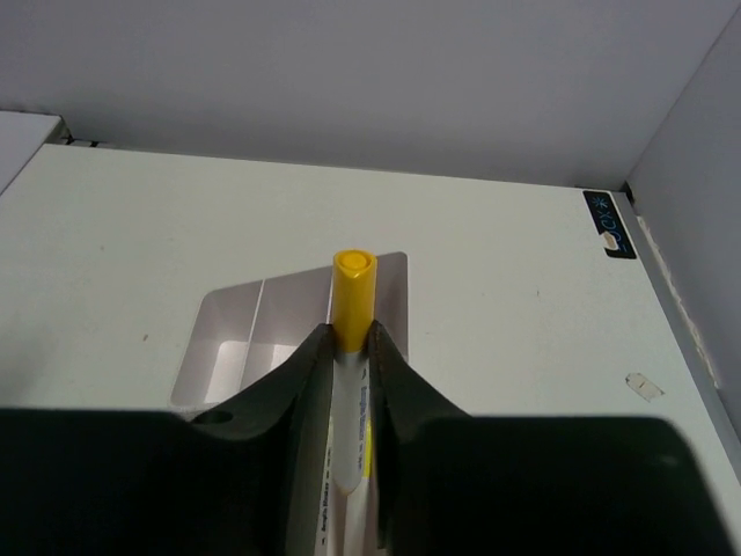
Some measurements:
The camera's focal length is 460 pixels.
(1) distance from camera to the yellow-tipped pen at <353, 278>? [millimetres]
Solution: 128 mm
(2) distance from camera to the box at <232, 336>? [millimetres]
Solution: 385 mm
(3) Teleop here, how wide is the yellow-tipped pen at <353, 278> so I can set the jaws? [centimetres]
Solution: 1.2 cm
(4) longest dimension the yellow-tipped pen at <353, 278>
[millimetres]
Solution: 33 mm
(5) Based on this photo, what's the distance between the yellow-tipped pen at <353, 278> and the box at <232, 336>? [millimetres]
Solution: 284 mm
